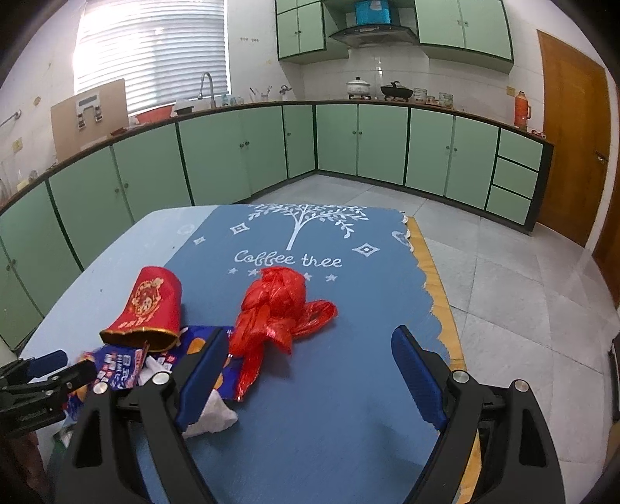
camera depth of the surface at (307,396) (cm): 15
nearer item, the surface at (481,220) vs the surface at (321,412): surface at (321,412)
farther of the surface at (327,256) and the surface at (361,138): surface at (361,138)
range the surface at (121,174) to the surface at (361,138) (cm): 188
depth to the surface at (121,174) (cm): 96
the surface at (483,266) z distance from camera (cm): 104
